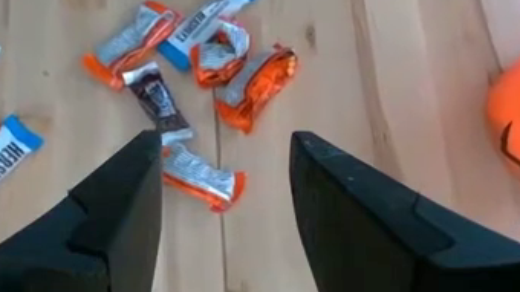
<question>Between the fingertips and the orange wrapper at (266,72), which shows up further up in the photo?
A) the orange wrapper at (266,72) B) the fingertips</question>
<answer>A</answer>
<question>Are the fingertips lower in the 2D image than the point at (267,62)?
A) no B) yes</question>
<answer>B</answer>
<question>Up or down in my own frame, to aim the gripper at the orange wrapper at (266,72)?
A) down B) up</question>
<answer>A</answer>
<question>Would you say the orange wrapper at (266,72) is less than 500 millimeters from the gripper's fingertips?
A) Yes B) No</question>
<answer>A</answer>
